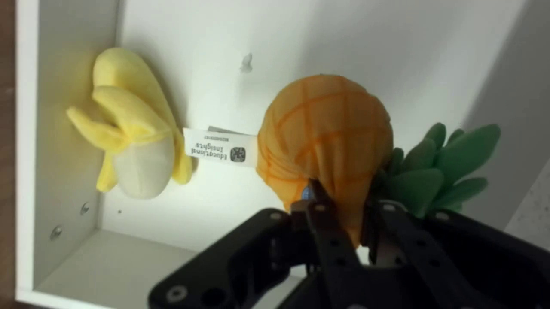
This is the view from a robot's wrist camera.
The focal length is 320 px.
depth offset the half-peeled yellow banana at (137, 124) relative to the toy pineapple at (326, 116) (mm) ... 90
point (171, 201) depth from viewpoint (mm) ... 327
lens-to-point (130, 243) distance (mm) ... 335
point (338, 154) depth from viewpoint (mm) ... 145
